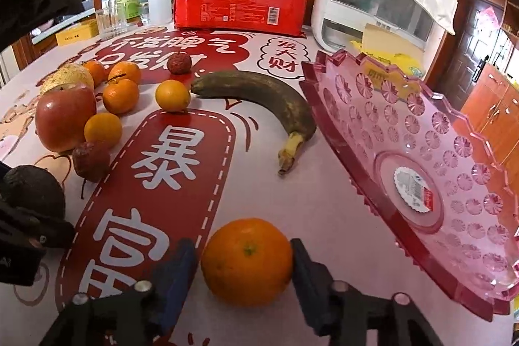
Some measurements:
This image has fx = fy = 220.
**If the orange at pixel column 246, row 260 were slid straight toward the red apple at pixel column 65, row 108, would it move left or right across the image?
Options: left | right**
left

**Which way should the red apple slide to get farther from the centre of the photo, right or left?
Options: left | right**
left

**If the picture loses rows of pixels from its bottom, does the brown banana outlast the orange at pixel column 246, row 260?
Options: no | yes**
yes

